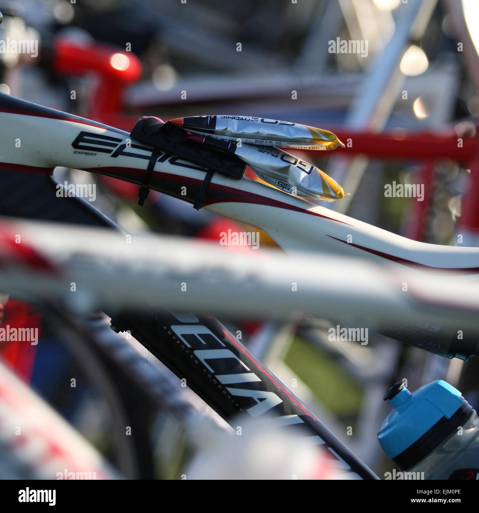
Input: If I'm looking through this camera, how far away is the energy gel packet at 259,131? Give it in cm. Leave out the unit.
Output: 61.2
